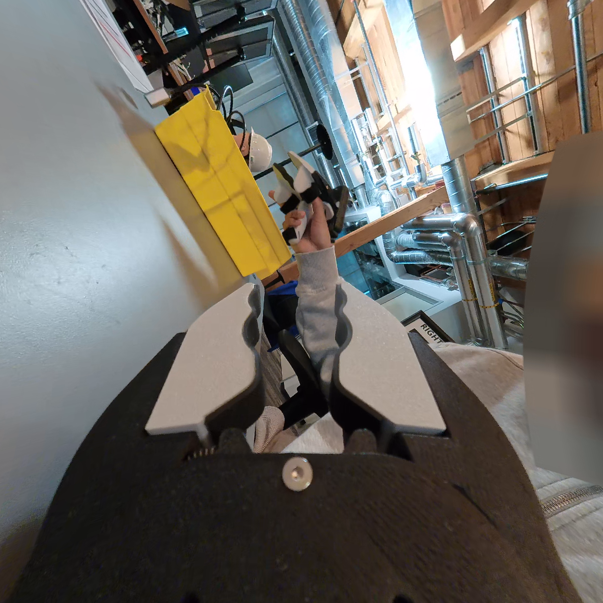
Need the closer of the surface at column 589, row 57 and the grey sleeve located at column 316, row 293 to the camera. The grey sleeve located at column 316, row 293
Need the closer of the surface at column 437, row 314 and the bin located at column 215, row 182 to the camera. The bin located at column 215, row 182
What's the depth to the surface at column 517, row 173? Approximately 230.8 cm
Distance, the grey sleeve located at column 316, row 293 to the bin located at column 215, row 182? Approximately 25.7 cm
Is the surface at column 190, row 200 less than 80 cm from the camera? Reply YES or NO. YES
